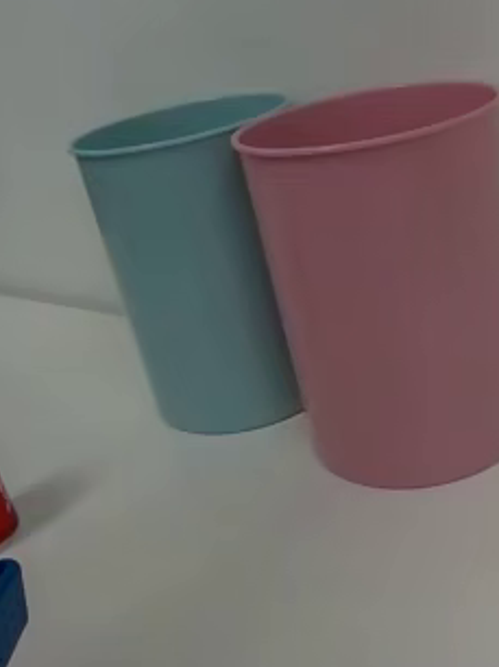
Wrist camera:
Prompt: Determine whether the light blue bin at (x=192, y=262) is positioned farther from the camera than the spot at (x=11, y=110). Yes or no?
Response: no

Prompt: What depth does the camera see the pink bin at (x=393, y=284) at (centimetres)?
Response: 47.4

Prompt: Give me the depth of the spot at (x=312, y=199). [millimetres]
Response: 466

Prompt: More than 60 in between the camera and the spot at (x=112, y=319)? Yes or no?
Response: no

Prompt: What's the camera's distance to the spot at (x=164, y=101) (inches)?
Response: 29.5

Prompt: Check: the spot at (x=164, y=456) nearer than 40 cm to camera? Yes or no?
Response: no

